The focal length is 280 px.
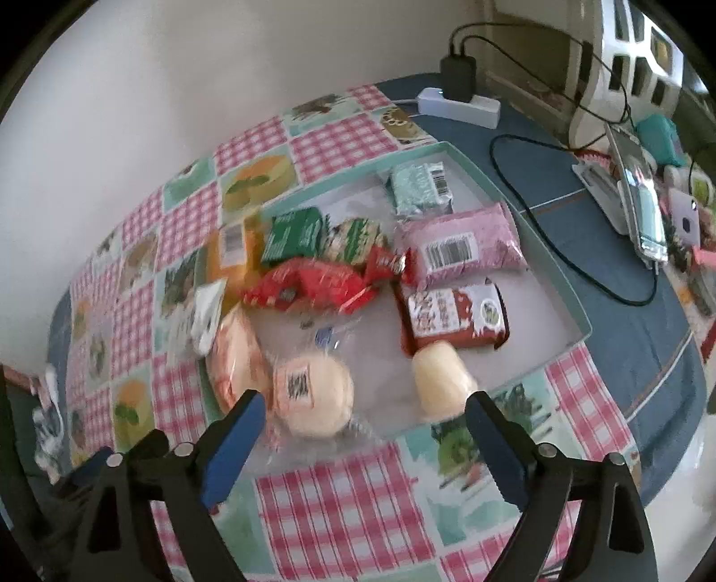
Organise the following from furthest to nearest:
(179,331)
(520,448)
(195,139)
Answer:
1. (195,139)
2. (179,331)
3. (520,448)

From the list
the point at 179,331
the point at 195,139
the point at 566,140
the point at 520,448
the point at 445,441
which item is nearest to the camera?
the point at 520,448

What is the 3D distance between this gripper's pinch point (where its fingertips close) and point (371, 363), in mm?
73

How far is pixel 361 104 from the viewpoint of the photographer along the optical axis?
1.115ft

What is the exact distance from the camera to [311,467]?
0.184m

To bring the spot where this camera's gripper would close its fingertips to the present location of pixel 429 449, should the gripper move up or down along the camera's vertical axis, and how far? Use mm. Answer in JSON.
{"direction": "down", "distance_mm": 57}

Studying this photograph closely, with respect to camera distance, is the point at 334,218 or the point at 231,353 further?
the point at 334,218

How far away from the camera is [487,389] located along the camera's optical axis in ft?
0.580

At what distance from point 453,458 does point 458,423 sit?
2.6cm

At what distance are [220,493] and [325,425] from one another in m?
0.089

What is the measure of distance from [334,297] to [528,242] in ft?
0.538

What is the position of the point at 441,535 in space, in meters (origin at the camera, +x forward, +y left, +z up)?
(0.134, -0.052, -0.147)

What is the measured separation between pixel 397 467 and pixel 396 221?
0.642 ft

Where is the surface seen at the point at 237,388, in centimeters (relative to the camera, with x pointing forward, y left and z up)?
(17.5, 8.8, -5.1)

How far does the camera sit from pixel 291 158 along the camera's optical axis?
32.5cm

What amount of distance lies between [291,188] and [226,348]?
0.211 metres

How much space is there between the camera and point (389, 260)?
192 mm

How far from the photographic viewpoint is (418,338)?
17.6 centimetres

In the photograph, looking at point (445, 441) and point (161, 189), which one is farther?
point (161, 189)

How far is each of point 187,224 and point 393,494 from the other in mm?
412

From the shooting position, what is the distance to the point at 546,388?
0.168 m

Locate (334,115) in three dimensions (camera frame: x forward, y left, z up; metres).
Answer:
(0.340, 0.044, 0.308)

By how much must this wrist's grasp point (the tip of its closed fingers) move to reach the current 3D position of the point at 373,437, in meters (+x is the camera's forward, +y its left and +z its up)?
(0.018, -0.005, -0.033)

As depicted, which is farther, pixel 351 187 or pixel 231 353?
pixel 351 187

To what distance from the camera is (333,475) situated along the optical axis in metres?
0.178

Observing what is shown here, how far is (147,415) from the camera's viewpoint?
231mm

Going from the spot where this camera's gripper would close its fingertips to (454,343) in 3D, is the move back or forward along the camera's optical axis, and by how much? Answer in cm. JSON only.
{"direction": "forward", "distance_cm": 4.3}
